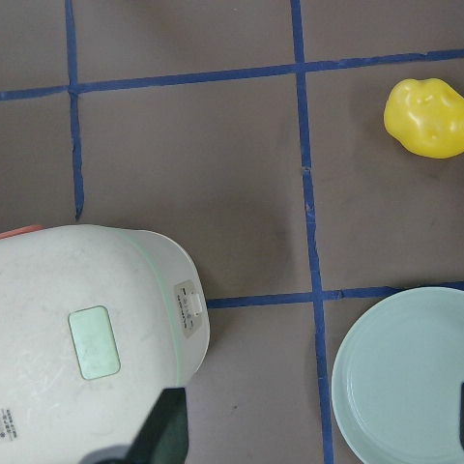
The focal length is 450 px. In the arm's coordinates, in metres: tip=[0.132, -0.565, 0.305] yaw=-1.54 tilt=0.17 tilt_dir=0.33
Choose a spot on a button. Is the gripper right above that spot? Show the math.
Button: at (93, 342)
Going straight down, the gripper lands at: (315, 306)
Offset right in the image ~ -0.144 m
Offset up in the image ~ -0.002 m
Image right, in the arm's axes = (cos(yaw), sin(yaw)) = (cos(-1.54), sin(-1.54)) = (0.031, -1.000)
Image up, in the arm's axes = (-sin(yaw), cos(yaw)) = (1.000, 0.031)
Move = offset right * image right + offset up * image up = -0.144 * (0.031, -1.000) + (-0.002) * (1.000, 0.031) = (-0.006, 0.144) m
Target = tip + move = (0.132, -0.565) + (-0.006, 0.144) = (0.126, -0.421) m
Distance to move = sqrt((-0.006)**2 + 0.144**2) = 0.144 m
Lined up (within 0.02 m)? 0.144 >= 0.02, so no
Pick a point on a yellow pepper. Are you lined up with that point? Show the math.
Yellow pepper: at (432, 117)
Going straight down, the gripper lands at: (315, 306)
Offset right in the image ~ 0.113 m
Offset up in the image ~ 0.181 m
Image right, in the arm's axes = (cos(yaw), sin(yaw)) = (cos(-1.54), sin(-1.54)) = (0.031, -1.000)
Image up, in the arm's axes = (-sin(yaw), cos(yaw)) = (1.000, 0.031)
Move = offset right * image right + offset up * image up = 0.113 * (0.031, -1.000) + 0.181 * (1.000, 0.031) = (0.185, -0.107) m
Target = tip + move = (0.132, -0.565) + (0.185, -0.107) = (0.317, -0.672) m
Distance to move = sqrt(0.185**2 + (-0.107)**2) = 0.214 m
Lined up (within 0.02 m)? 0.214 >= 0.02, so no
